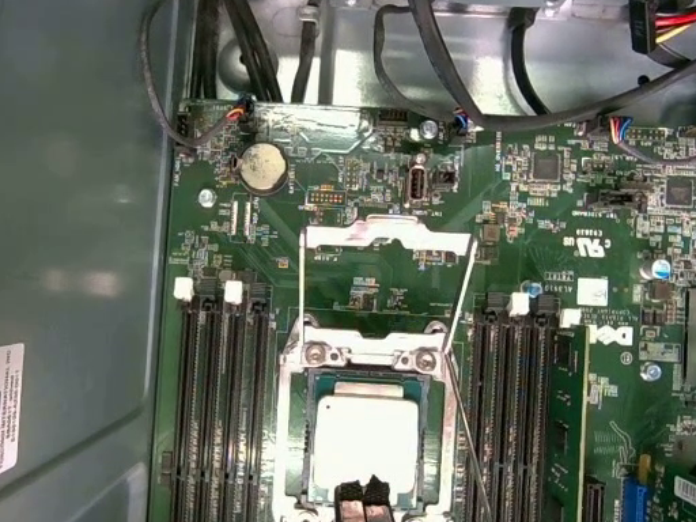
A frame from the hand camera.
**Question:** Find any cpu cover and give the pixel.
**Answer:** 364,439

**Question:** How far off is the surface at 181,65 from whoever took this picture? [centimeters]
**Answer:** 23.9 centimetres.

